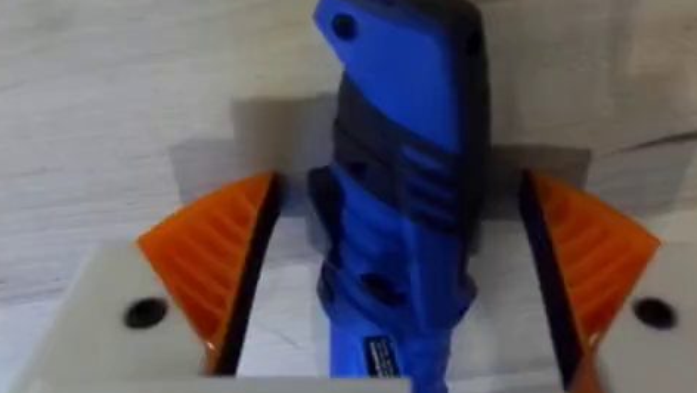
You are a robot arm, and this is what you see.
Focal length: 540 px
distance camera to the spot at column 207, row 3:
0.164 m
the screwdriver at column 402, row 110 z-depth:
0.141 m
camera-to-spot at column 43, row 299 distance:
0.241 m
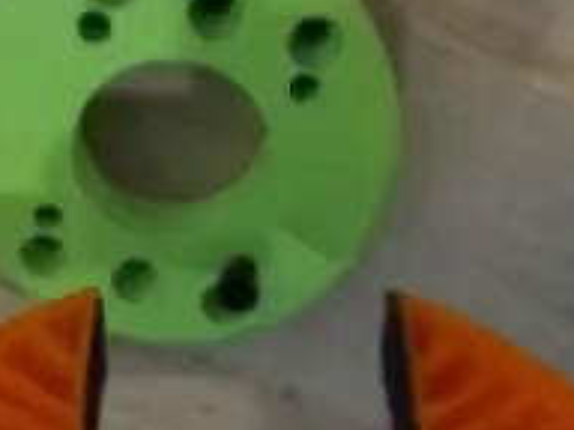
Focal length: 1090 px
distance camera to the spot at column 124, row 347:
0.253 m
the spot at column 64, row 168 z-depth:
0.210 m
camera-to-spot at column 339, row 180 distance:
0.216 m
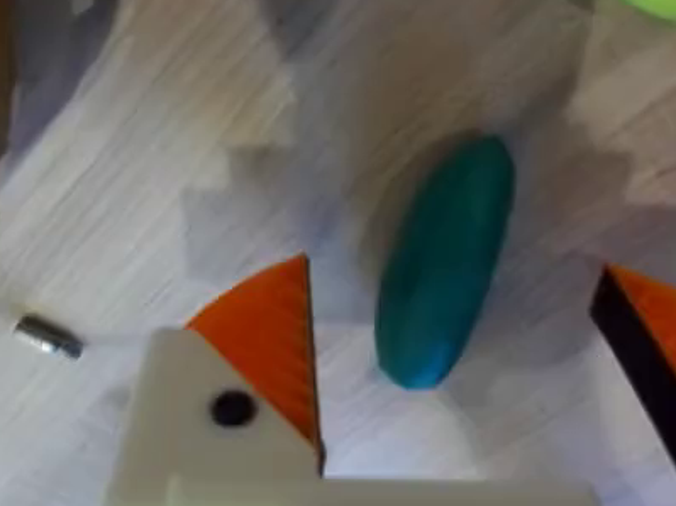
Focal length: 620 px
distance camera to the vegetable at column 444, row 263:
0.178 m
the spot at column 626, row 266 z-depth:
0.216 m
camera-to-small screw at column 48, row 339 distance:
0.222 m
